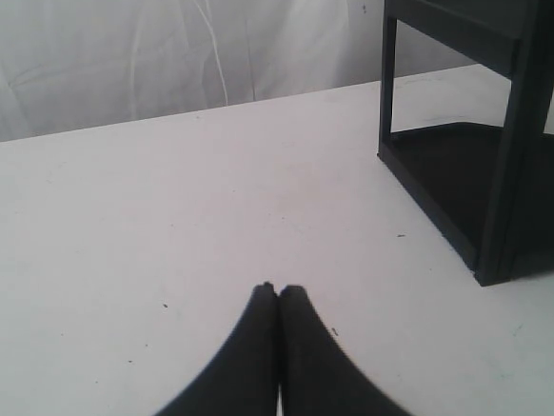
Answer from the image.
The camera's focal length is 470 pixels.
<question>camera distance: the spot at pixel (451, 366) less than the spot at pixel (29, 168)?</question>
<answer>yes</answer>
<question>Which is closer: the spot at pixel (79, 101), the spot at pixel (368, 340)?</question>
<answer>spot at pixel (368, 340)</answer>
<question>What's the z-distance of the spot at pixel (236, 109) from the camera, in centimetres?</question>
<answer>78</answer>
